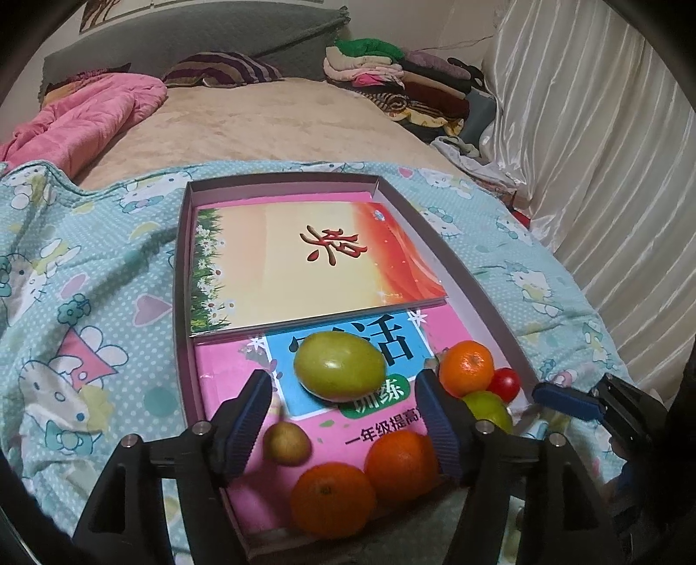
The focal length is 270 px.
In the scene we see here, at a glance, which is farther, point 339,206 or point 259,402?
point 339,206

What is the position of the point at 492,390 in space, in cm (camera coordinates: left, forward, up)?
(-10.2, 16.0, -6.0)

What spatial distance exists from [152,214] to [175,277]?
0.433 ft

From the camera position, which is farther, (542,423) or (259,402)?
(542,423)

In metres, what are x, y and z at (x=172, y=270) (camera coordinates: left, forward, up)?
(0.139, 0.181, 0.027)

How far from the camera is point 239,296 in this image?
17.2 centimetres

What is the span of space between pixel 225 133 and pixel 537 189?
1.56 m

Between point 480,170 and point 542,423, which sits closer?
point 542,423

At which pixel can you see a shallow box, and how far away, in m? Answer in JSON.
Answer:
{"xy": [182, 270], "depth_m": 0.159}

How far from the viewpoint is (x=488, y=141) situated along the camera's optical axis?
1274 mm

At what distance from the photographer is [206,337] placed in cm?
15.1

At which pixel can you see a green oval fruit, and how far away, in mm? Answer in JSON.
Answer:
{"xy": [339, 365], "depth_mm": 134}

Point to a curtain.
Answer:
[609, 152]

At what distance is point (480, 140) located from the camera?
1303 millimetres

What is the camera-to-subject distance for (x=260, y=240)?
21.0 cm

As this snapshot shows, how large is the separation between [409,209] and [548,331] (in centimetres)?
21.3

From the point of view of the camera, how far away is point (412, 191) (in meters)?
0.36

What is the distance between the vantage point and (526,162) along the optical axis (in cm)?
114.8

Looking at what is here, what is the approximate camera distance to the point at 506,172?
1.19 metres

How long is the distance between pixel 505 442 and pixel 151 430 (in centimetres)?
16.6

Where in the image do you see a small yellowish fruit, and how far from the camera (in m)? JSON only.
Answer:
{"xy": [287, 443], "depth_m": 0.115}
